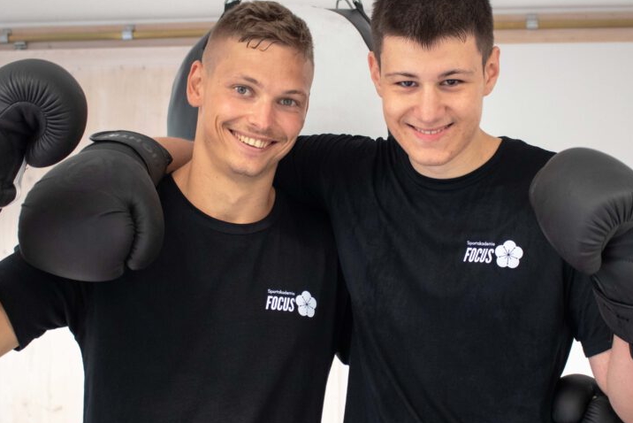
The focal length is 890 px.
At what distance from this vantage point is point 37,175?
4817mm

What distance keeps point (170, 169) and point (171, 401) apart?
0.44m

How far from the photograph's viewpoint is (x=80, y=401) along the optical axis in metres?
4.69

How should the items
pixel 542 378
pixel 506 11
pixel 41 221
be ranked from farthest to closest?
pixel 506 11 > pixel 542 378 > pixel 41 221

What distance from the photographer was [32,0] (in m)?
4.48

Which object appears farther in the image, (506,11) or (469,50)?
(506,11)

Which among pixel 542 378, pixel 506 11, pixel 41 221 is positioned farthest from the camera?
pixel 506 11

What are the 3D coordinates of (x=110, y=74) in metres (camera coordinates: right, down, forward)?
(-1.10, -0.73, 4.80)

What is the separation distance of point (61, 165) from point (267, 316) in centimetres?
46

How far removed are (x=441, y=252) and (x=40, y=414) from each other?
3.77 meters

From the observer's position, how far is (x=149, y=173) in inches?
61.7

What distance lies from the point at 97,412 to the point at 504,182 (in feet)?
2.71

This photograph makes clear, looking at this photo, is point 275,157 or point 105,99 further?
point 105,99

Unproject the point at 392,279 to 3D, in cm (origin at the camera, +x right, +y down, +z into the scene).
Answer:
(14, 12, 162)

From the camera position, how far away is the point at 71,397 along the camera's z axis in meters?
4.74

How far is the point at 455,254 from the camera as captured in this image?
1.57 m

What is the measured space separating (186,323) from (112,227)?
1.04 feet

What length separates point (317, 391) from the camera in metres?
1.69

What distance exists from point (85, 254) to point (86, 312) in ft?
1.00

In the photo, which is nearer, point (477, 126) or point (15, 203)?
point (477, 126)

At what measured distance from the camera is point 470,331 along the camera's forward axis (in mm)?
1561

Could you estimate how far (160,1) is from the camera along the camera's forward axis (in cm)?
444

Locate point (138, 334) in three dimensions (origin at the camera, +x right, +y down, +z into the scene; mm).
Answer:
(-315, 218, 1574)
